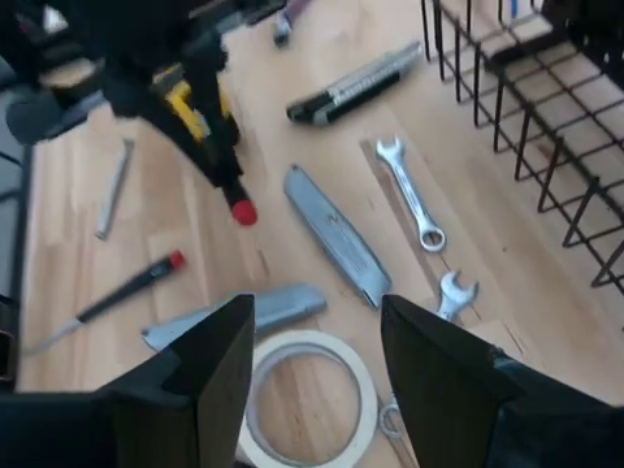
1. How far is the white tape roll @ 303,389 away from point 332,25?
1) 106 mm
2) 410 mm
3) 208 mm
2)
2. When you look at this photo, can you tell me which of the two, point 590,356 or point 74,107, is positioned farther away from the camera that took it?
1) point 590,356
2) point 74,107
1)
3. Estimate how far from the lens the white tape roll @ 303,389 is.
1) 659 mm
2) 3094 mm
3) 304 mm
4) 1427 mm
3)
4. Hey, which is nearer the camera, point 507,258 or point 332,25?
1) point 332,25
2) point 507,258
2)
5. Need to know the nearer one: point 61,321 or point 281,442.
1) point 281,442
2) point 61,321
1)
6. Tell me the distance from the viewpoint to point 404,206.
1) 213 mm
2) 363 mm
2)
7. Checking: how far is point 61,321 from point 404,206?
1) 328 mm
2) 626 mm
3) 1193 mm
1)
